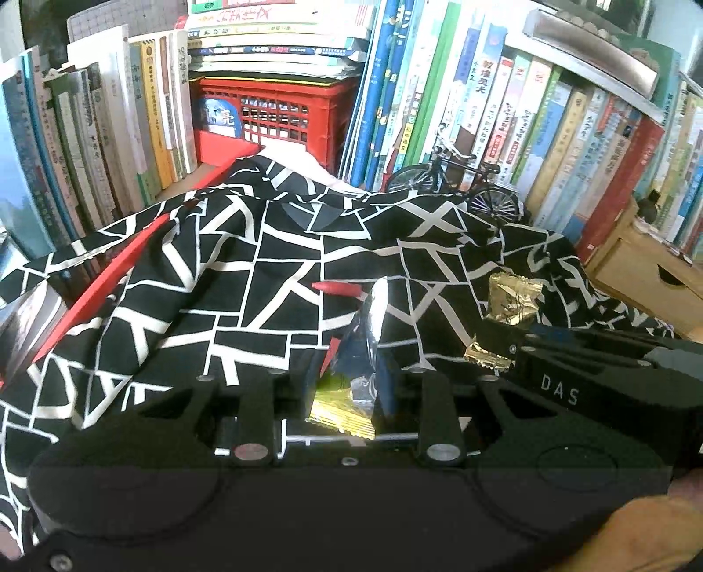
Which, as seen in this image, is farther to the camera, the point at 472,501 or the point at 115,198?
the point at 115,198

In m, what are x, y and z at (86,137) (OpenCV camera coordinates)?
(-0.270, -0.143, 0.234)

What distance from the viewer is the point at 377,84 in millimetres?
315

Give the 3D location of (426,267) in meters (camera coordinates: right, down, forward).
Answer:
(0.081, -0.010, 0.340)

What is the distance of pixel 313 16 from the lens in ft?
0.887

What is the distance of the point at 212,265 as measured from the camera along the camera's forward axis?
30.5 centimetres

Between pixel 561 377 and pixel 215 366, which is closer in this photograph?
pixel 561 377

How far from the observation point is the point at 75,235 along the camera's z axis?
25.2 cm

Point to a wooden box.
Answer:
(650, 273)

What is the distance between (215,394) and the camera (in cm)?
8.3

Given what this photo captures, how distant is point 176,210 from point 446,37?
0.328 meters

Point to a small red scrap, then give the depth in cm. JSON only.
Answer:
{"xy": [335, 288], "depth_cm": 30.5}

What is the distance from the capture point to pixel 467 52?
26.9 centimetres

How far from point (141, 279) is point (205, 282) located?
67 millimetres

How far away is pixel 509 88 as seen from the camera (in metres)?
0.286

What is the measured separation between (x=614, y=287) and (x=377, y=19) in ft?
1.441

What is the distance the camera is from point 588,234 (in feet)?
1.135

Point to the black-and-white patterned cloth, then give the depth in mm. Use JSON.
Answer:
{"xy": [246, 281], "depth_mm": 304}

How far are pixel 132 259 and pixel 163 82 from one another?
22.5cm

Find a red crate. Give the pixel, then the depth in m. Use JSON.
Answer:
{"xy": [273, 115], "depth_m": 0.374}
